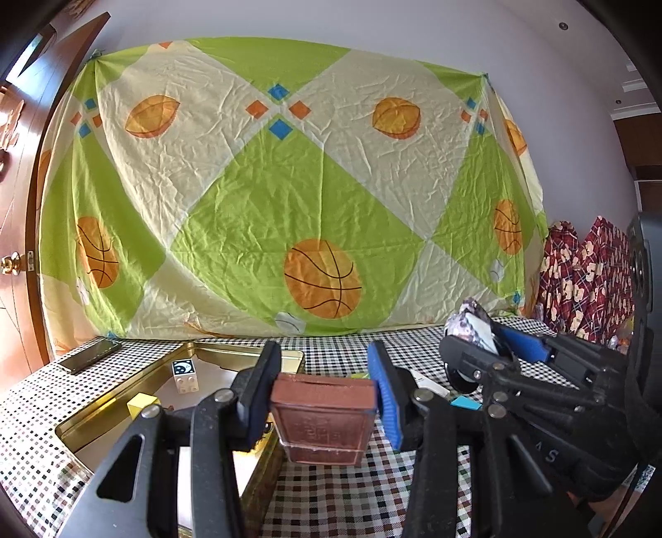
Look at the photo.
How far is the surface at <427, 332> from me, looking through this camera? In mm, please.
It's roughly 547 mm from the lens.

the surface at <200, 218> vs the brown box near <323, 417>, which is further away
The surface at <200, 218> is further.

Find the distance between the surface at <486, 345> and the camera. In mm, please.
121 mm or so.

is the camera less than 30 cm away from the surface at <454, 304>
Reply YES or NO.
NO

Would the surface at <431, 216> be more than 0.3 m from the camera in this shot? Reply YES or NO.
YES

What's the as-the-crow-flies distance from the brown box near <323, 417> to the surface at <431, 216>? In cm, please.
Around 54 cm, point to point.

